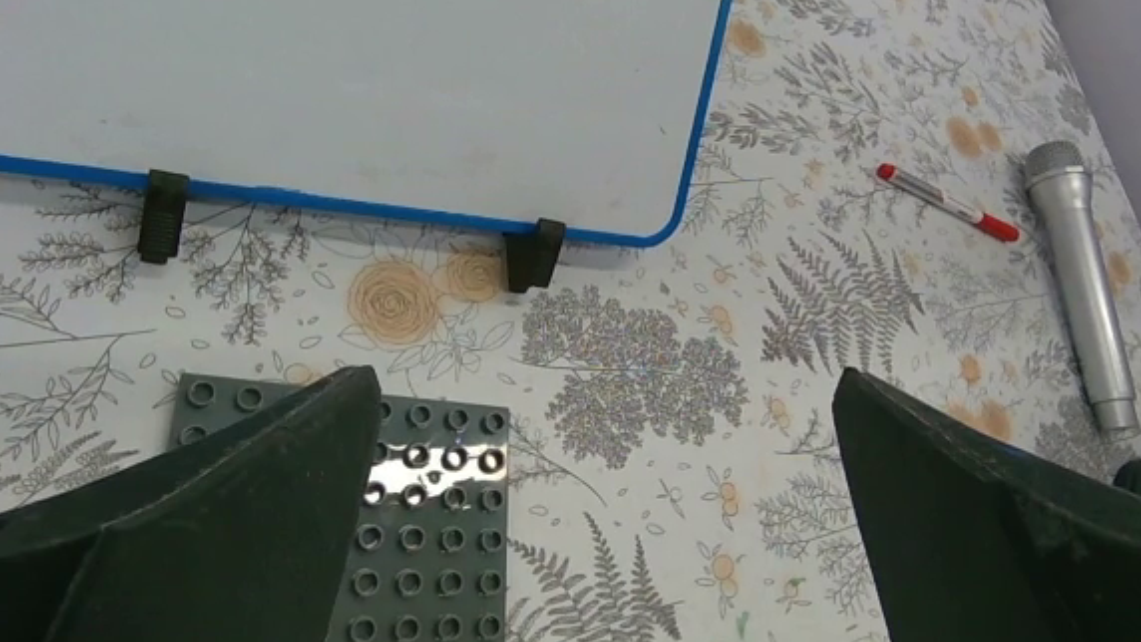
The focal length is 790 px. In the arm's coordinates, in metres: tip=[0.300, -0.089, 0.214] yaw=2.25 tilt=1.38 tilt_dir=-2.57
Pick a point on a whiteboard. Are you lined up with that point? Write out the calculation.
Whiteboard: pixel (441, 14)
Going straight down, the gripper lands at: (353, 536)
Error right in the picture: about -0.016 m, ignoring height (the point only appears right of the landing spot because of the viewpoint)
Error up in the picture: about 0.188 m
Picture right, in the arm's axes = (cos(yaw), sin(yaw)) = (cos(2.25), sin(2.25)) = (-0.628, 0.778)
Picture up, in the arm's axes = (-sin(yaw), cos(yaw)) = (-0.778, -0.628)
Move = error right * picture right + error up * picture up = -0.016 * (-0.628, 0.778) + 0.188 * (-0.778, -0.628) = (-0.136, -0.131) m
Goal = tip + move = (0.300, -0.089) + (-0.136, -0.131) = (0.164, -0.220) m
Length of the move = sqrt((-0.136)^2 + (-0.131)^2) = 0.189 m
Lined up (within 0.02 m)? 0.189 >= 0.02, so no
